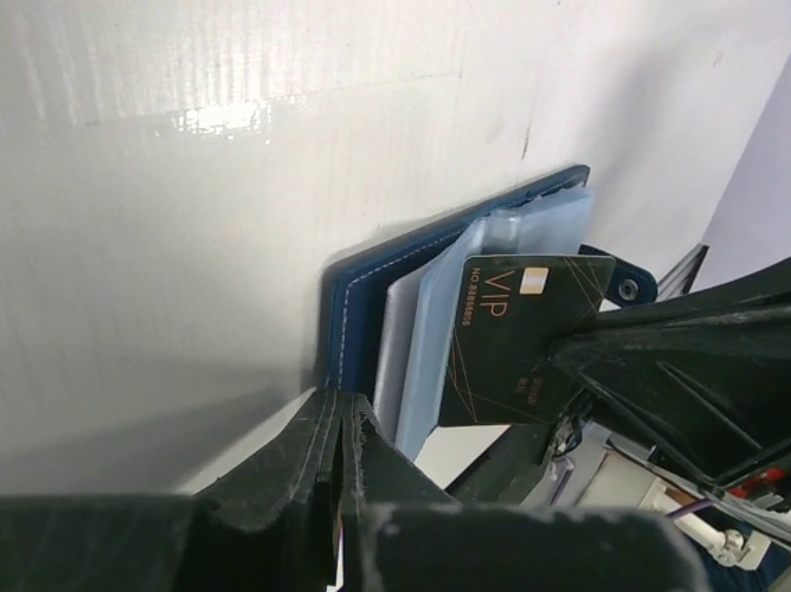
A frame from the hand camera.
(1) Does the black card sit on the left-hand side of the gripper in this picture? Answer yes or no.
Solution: no
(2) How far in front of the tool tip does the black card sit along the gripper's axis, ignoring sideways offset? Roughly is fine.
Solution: 0.05m
